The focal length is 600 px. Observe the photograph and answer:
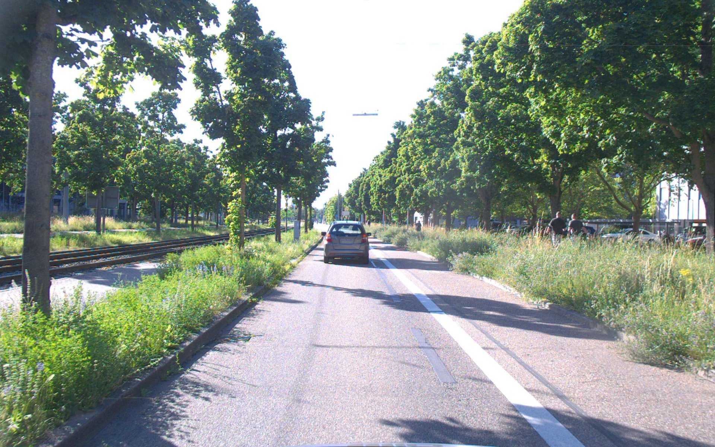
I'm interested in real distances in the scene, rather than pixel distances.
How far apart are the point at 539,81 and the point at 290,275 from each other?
9.14 m

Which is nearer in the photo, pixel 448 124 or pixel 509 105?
pixel 509 105

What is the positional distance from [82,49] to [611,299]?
8087 millimetres

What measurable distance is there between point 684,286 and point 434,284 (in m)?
6.67

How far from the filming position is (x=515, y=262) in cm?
1323

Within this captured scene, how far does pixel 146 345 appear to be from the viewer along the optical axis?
20.0 feet

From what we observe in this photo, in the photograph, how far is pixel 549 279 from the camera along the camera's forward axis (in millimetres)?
11490

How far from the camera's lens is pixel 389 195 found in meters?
76.1

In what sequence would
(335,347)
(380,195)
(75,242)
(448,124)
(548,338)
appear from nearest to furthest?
(335,347) < (548,338) < (75,242) < (448,124) < (380,195)

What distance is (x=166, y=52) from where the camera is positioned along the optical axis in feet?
30.0

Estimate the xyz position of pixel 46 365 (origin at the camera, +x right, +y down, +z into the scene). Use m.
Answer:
(-2.44, 1.07, 4.64)

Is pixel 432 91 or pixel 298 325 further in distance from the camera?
pixel 432 91

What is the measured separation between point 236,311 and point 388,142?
6968 centimetres

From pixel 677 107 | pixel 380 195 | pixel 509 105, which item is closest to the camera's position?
pixel 677 107

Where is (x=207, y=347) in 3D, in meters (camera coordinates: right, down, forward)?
(-1.92, 1.50, 7.41)

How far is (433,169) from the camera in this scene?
4201cm

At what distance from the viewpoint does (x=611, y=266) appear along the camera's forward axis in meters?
10.8

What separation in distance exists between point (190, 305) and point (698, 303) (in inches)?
257

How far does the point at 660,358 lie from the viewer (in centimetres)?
676

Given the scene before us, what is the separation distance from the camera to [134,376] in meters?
5.16

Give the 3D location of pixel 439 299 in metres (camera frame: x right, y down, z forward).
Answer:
(1.53, 1.53, 12.12)

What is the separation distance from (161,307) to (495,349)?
412 centimetres
